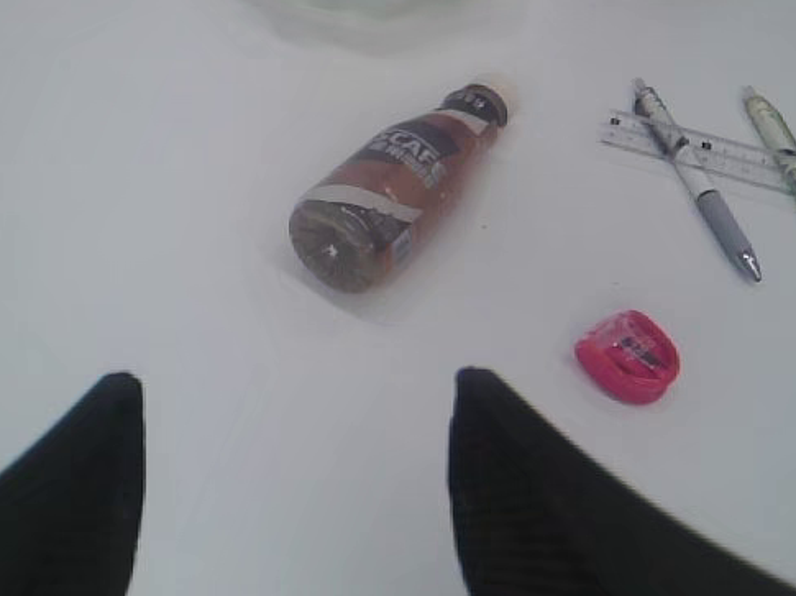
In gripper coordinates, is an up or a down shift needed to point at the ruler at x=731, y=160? down
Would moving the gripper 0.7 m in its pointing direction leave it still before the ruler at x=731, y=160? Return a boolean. false
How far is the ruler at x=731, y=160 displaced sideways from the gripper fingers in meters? 0.243 right
